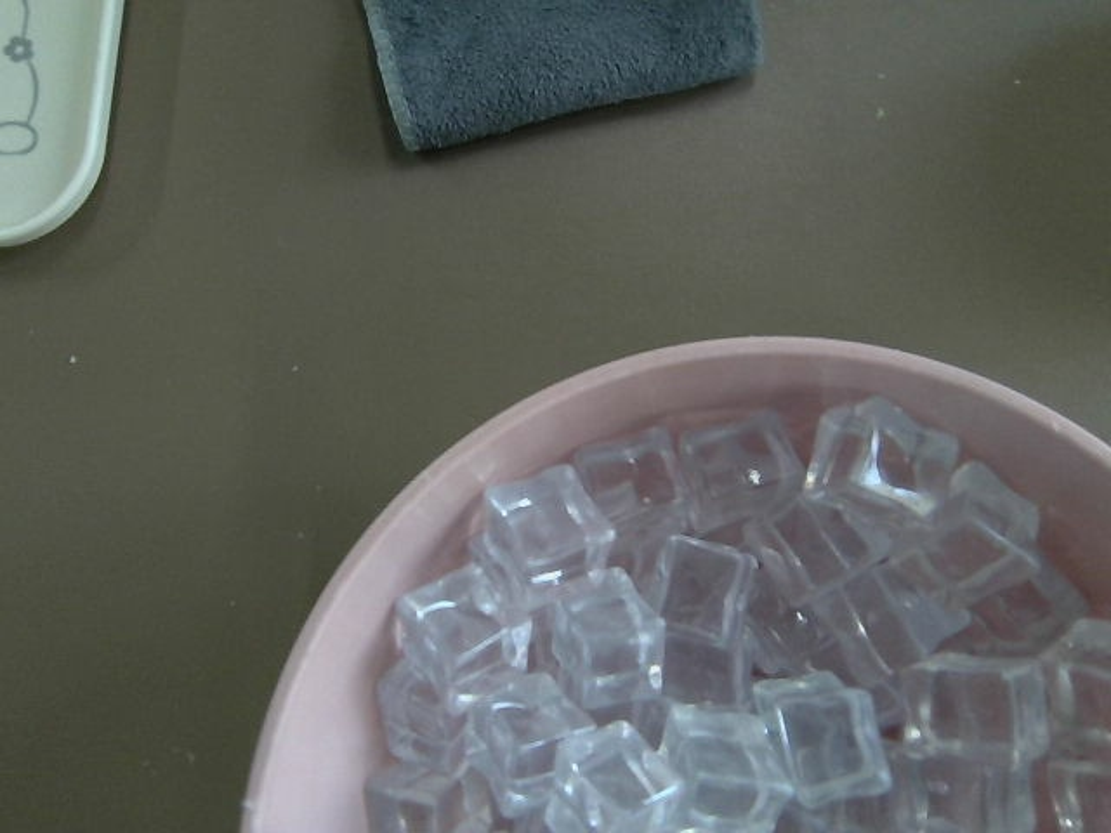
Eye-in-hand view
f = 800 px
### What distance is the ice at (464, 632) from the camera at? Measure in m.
0.178 metres

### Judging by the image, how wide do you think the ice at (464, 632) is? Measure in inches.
1.0 inches

